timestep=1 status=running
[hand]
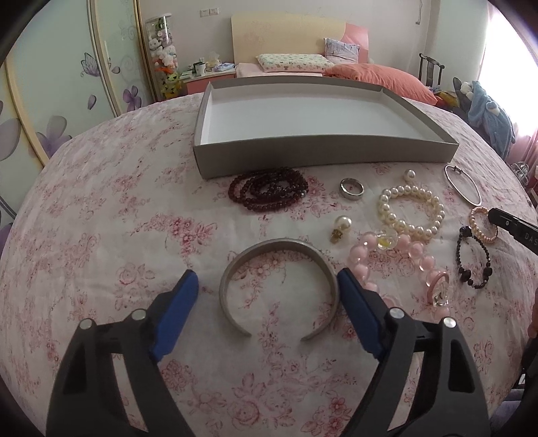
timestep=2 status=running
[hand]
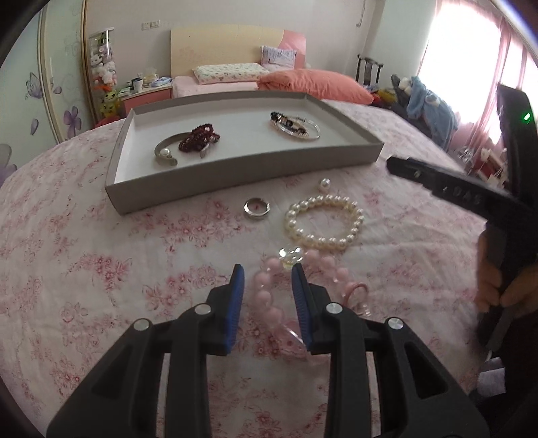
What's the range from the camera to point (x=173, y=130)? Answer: ~256 millimeters
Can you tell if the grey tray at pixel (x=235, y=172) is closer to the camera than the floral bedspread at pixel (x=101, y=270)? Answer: no
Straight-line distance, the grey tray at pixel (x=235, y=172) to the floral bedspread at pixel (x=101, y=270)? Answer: ~143 millimeters
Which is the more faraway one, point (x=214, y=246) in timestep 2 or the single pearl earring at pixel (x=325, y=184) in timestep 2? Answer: the single pearl earring at pixel (x=325, y=184) in timestep 2
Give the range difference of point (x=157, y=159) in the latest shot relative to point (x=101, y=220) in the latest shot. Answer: ~56 millimeters
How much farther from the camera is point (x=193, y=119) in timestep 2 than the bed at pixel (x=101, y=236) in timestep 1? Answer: 143 millimeters
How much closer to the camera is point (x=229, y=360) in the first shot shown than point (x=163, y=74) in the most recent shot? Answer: 1365 millimeters
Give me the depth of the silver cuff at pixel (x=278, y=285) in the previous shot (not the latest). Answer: ~118 millimeters
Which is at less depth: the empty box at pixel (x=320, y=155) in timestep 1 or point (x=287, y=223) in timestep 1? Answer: point (x=287, y=223) in timestep 1
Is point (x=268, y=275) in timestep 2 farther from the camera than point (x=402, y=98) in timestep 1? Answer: no
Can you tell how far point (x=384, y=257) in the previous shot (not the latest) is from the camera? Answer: ~127 millimeters
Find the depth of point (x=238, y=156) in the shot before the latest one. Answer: ~160 millimeters
